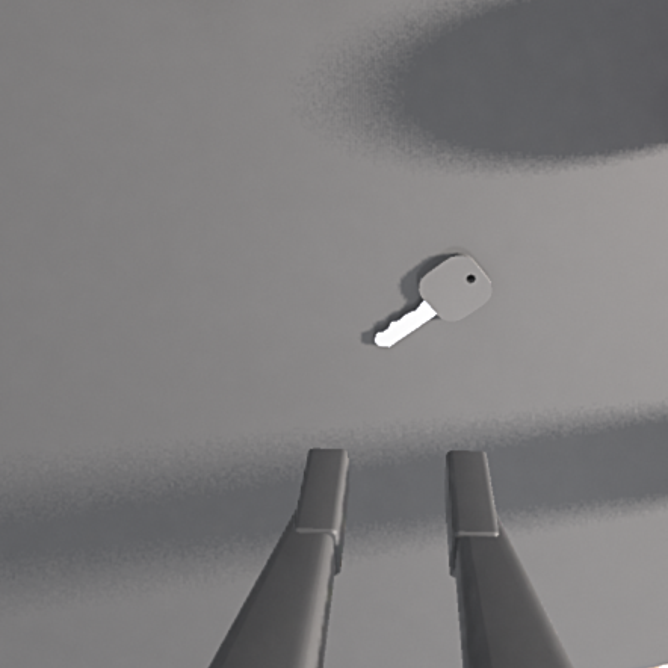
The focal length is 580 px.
- Euclidean distance to the key located at (443, 296) from fingertips: 11 cm
- forward gap from the jaw tips along the approach axis to the point at (321, 235): 11 cm
- viewer distance to the point at (590, 621): 36 cm
- end effector lateral offset to the point at (321, 235): Left: 3 cm
